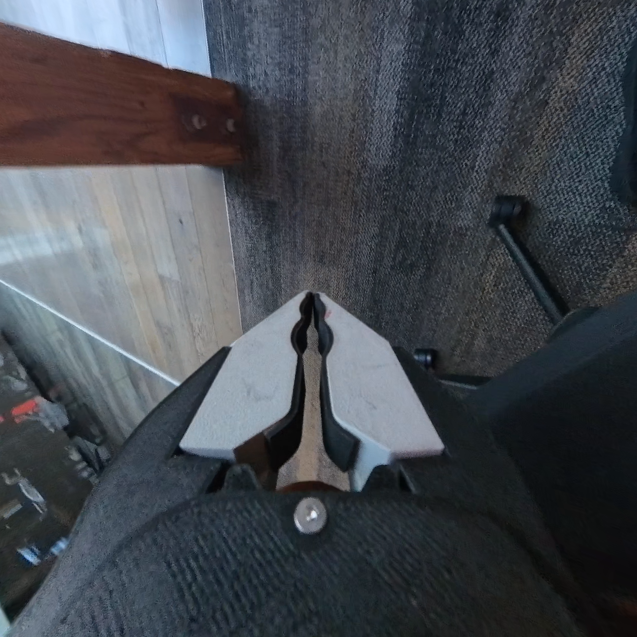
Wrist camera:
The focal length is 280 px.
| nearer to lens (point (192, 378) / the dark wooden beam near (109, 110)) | Point (192, 378) |
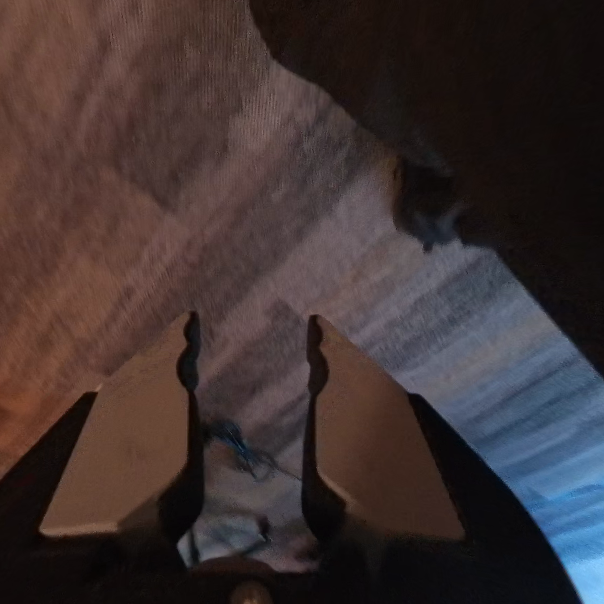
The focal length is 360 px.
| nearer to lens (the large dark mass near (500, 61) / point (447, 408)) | The large dark mass near (500, 61) |
